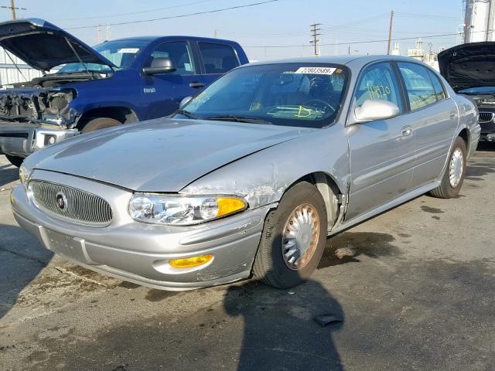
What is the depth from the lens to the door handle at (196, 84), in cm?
709.0
